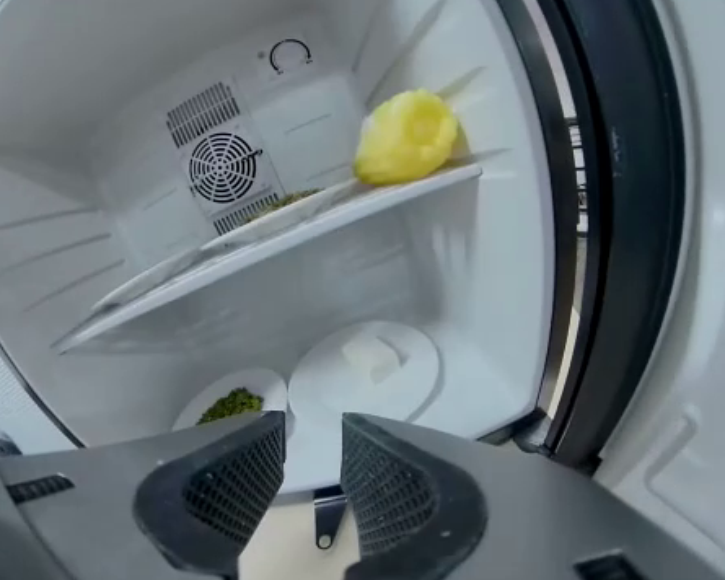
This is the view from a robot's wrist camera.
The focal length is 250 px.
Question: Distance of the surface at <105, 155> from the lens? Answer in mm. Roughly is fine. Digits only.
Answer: 181

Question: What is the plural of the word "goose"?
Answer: Geese

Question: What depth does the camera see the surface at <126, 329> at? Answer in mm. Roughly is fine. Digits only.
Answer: 199

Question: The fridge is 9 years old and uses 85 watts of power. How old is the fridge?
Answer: The fridge is 9 years old.

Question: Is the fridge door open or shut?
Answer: The fridge door is open.

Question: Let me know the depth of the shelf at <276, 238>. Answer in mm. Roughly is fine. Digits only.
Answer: 127

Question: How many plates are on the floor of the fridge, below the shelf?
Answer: Two plates

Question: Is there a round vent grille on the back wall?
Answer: Yes, there is a round vent grille on the back wall.

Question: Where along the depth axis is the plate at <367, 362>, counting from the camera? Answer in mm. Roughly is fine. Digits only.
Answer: 237

